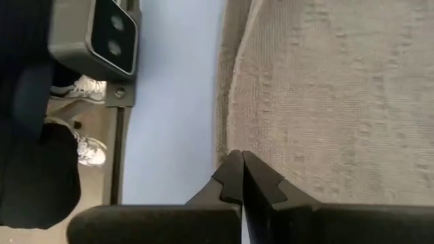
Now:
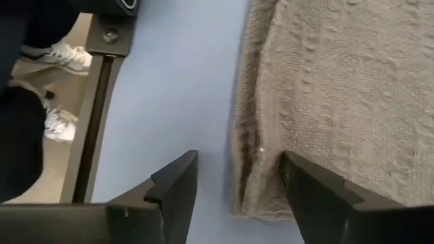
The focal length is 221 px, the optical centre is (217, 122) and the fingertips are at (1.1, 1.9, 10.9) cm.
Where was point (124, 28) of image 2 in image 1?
[129, 87]
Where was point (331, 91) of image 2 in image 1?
[285, 114]
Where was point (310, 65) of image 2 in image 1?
[267, 96]
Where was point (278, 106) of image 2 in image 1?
[246, 132]
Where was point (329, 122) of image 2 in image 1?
[285, 139]
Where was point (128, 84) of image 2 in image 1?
[138, 130]
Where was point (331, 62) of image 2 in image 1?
[283, 92]
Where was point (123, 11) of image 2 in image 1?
[125, 77]
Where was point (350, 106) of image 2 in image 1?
[301, 124]
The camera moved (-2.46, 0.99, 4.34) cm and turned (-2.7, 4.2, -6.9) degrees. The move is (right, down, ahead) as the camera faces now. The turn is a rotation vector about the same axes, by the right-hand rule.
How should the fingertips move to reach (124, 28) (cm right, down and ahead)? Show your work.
Match in image 1: (129, 87)
Lens distortion: small
With the camera's turn undone = (129, 87) rotated by (2.7, -4.2, 6.9) degrees = (114, 63)
Shift in y = 63 - 28 = 35 px
Pixels from centre = 63 - 122 = -59 px
Depth = (focal length × move down - pixels from centre × move ahead) / shift = (221 × 0.99 - (-59) × 4.34) / 35 = (218.79 - (-256.06)) / 35 = 474.85 / 35 = 13.6 cm
Right of the camera = (x - centre x) × depth / focal length = (124 - 217) × 13.6 / 221 = -5.7 cm
Down from the camera = (y - centre y) × depth / focal length = (28 - 122) × 13.6 / 221 = -5.8 cm
From the fingertips = (right, down, depth) - fingertips = (-5.7, -5.8, 13.6) - (1.1, 1.9, 10.9) = (-6.8, -7.7, 2.7) cm
Between the fingers? no
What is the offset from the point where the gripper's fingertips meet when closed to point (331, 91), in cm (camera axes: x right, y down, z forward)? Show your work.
Match in image 1: (285, 114)
Lens distortion: small
With the camera's turn undone = (285, 114) rotated by (2.7, -4.2, 6.9) degrees = (269, 111)
Shift in x = 269 - 331 = -62 px
Pixels from centre = 269 - 217 = 52 px
Depth = (focal length × move right - pixels from centre × move ahead) / shift = (221 × (-2.46) - 52 × 4.34) / (-62) = (-543.66 - 225.68) / (-62) = -769.34 / (-62) = 12.4 cm
Right of the camera = (x - centre x) × depth / focal length = (331 - 217) × 12.4 / 221 = 6.4 cm
Down from the camera = (y - centre y) × depth / focal length = (91 - 122) × 12.4 / 221 = -1.7 cm
From the fingertips = (right, down, depth) - fingertips = (6.4, -1.7, 12.4) - (1.1, 1.9, 10.9) = (5.3, -3.6, 1.5) cm
Between the fingers? no
